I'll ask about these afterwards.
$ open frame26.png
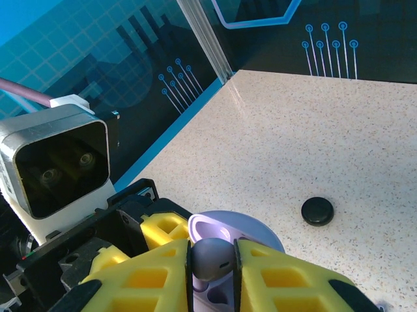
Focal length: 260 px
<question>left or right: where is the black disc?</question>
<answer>right</answer>
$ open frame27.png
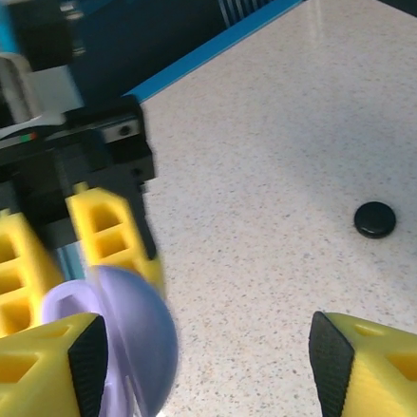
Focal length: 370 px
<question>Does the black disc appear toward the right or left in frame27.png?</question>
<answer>right</answer>
